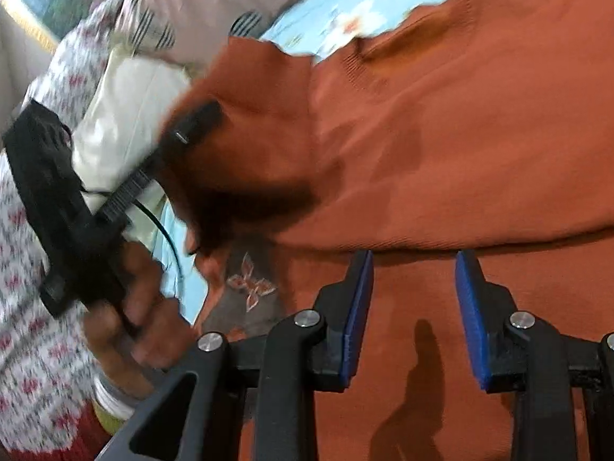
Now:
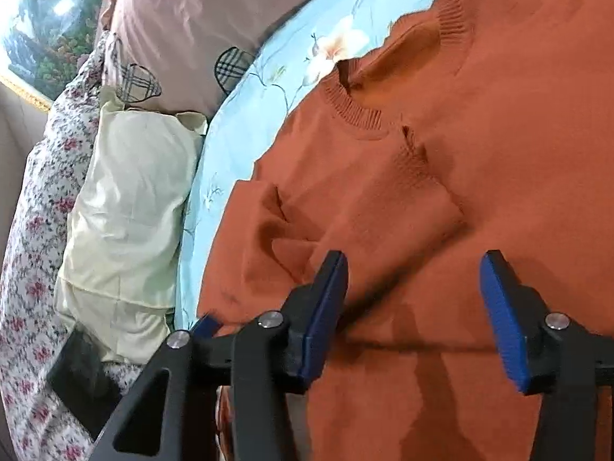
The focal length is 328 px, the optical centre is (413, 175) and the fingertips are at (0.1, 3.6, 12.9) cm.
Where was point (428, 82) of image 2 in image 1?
[431, 62]
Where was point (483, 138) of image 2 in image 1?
[469, 110]
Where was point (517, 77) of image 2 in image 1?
[504, 62]
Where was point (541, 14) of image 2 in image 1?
[533, 19]
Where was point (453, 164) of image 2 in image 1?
[441, 127]
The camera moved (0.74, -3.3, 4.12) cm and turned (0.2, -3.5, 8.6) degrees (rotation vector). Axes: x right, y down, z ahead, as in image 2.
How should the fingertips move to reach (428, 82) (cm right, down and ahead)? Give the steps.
Match in image 1: (431, 62)
Lens distortion: too large to triangulate
Estimated depth ≈ 23.2 cm
Right of the camera ≈ 1.1 cm
Down from the camera ≈ -6.8 cm
From the fingertips = (right, down, depth) - fingertips = (1.1, -6.8, 23.2) - (0.1, 3.6, 12.9) = (1.0, -10.4, 10.3) cm
Between the fingers? no
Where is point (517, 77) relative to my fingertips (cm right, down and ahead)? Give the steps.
Match in image 1: (504, 62)
Lens distortion: too large to triangulate
Estimated depth ≈ 16.4 cm
Right of the camera ≈ 5.6 cm
Down from the camera ≈ -5.2 cm
From the fingertips = (right, down, depth) - fingertips = (5.6, -5.2, 16.4) - (0.1, 3.6, 12.9) = (5.5, -8.8, 3.5) cm
Between the fingers? no
